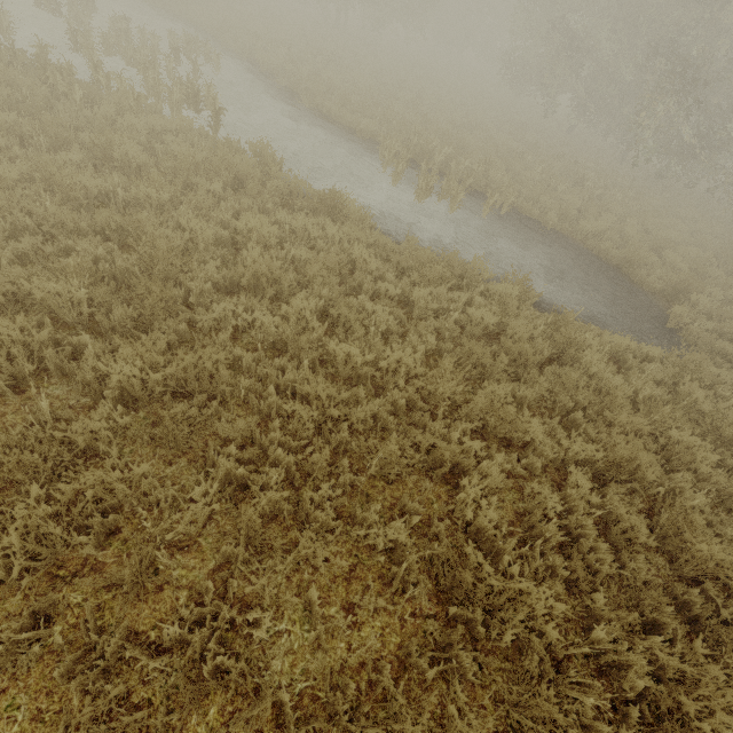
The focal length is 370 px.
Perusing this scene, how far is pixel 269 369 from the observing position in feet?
13.9

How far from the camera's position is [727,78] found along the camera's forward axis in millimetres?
14852

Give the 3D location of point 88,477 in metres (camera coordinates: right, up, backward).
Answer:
(-2.08, -0.83, -2.74)

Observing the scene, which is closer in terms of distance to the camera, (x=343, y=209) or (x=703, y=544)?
(x=703, y=544)

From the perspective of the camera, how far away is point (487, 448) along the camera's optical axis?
4.85 meters

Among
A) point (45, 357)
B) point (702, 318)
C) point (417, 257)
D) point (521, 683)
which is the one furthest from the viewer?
point (702, 318)

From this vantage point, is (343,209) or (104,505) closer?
(104,505)

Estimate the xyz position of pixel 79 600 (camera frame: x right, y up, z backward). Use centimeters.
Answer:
(-218, -178, -278)

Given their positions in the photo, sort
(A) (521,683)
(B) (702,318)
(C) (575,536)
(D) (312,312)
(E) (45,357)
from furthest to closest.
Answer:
(B) (702,318), (D) (312,312), (C) (575,536), (E) (45,357), (A) (521,683)

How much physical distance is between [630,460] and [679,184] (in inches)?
965

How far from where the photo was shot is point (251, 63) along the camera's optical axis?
51.7ft

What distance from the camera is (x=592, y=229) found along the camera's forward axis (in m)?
11.1

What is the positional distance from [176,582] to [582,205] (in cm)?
1566

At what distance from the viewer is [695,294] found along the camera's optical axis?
31.1 ft

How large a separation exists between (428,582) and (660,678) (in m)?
2.21

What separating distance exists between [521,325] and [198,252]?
211 inches

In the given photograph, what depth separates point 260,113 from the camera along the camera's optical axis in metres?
11.9

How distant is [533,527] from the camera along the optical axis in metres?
4.03

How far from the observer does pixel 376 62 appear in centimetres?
2127

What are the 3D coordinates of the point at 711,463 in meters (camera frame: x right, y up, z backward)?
(4.73, -1.33, -5.02)

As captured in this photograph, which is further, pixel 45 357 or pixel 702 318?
pixel 702 318

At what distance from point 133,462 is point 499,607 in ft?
12.3

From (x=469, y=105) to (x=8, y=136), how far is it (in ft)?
70.8
